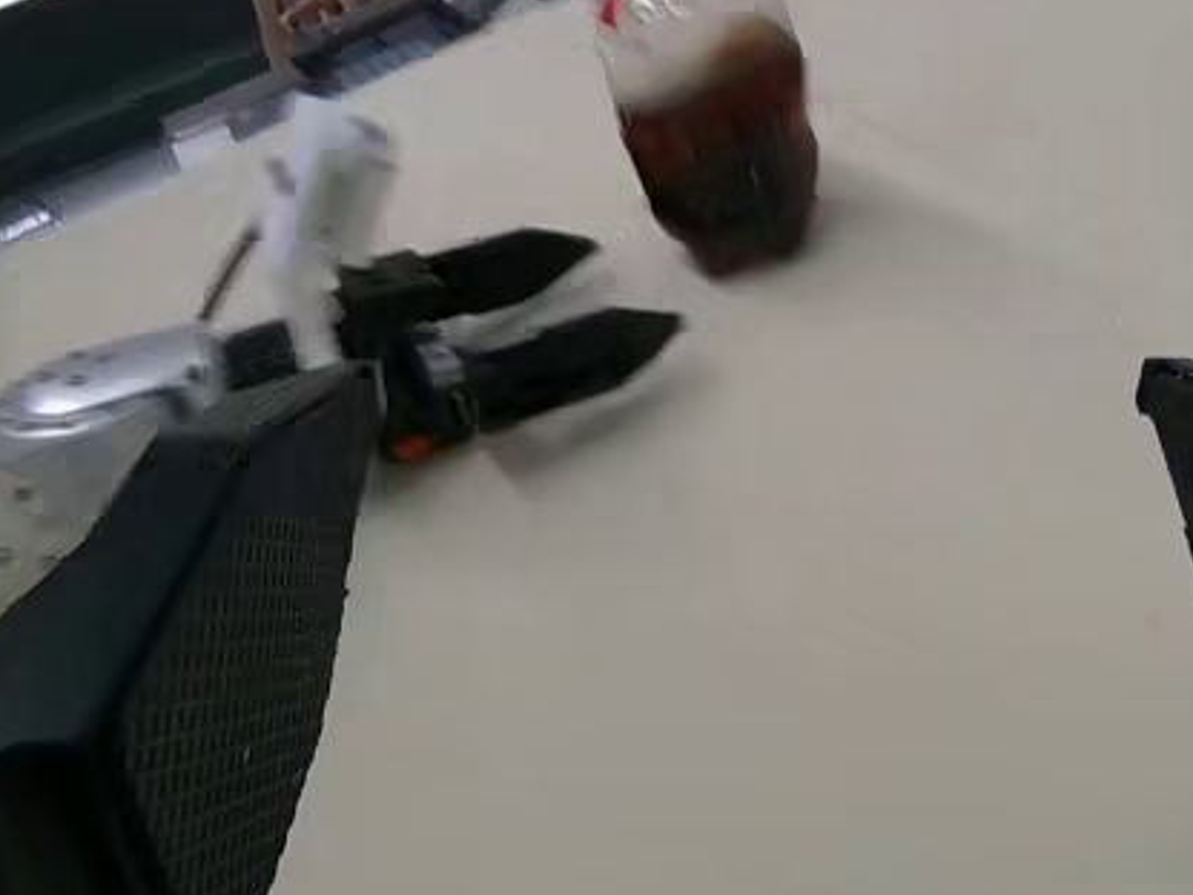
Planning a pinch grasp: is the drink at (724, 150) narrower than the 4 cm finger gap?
No.
